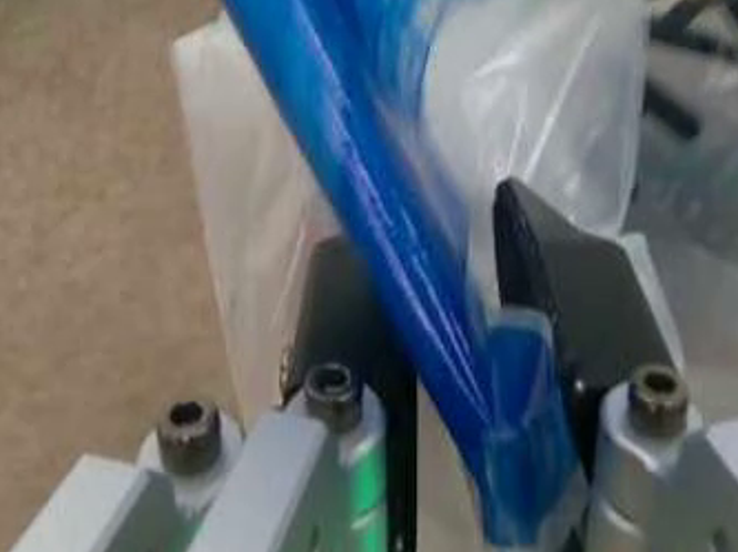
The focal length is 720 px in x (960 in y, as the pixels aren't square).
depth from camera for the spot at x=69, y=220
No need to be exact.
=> 47 centimetres
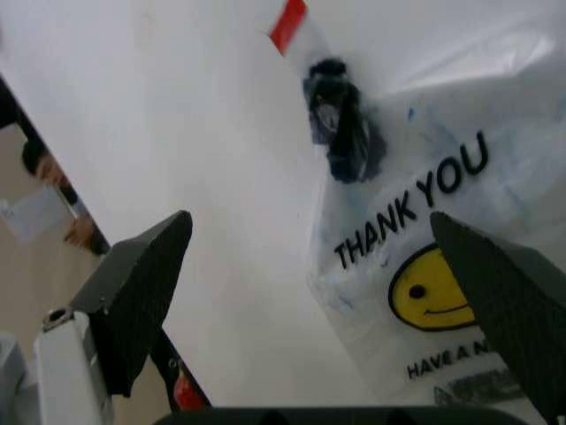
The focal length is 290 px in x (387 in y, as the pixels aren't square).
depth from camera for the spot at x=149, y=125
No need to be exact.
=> 51 centimetres
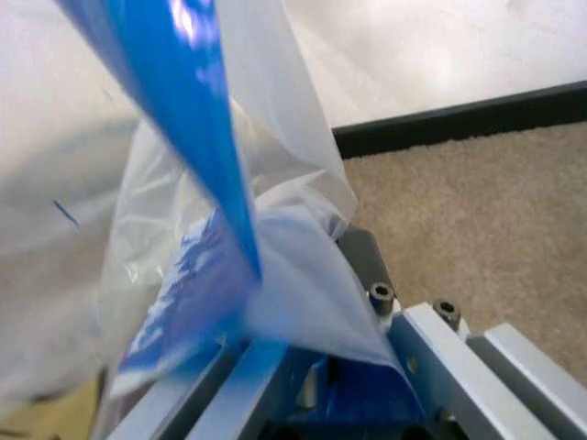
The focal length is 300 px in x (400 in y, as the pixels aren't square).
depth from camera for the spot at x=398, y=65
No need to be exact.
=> 41 centimetres
